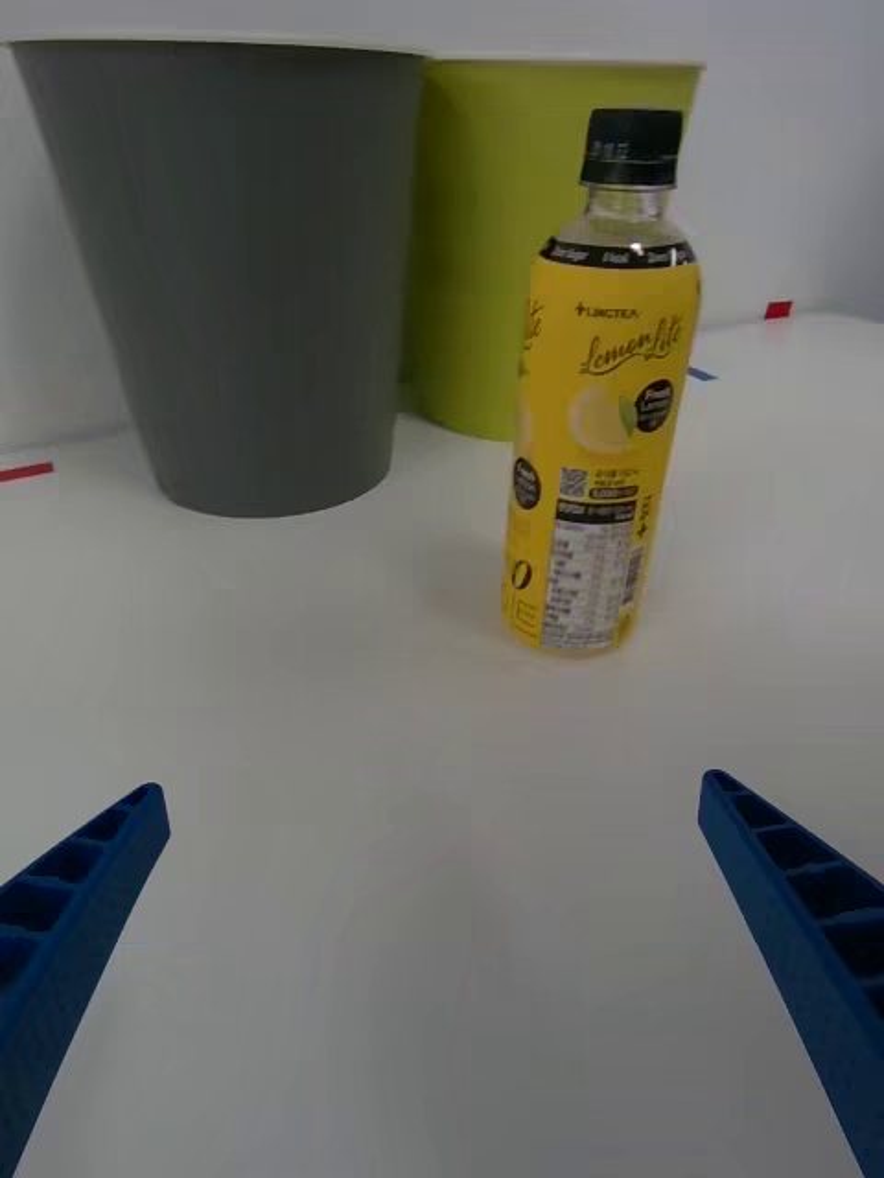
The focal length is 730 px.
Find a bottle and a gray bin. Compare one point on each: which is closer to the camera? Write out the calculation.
Bottle: at (592, 394), depth ~ 25.6 cm
Gray bin: at (238, 258), depth ~ 34.0 cm
Compare the depths: 25.6 < 34.0
Answer: bottle
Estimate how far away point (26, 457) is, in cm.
49.9
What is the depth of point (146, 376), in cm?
38.9
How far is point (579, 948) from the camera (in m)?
0.213
